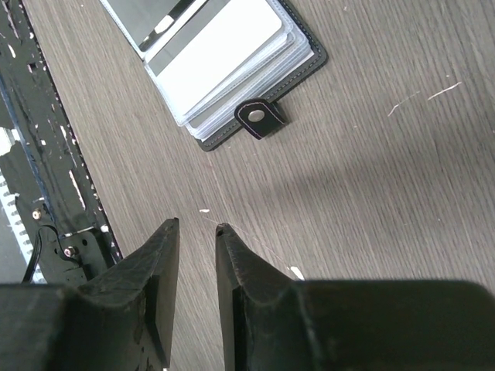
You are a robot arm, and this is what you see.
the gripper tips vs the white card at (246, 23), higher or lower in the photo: lower
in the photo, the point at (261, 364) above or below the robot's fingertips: below
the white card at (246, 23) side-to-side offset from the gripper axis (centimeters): 3.0 to the right
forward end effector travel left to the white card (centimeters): 12.7
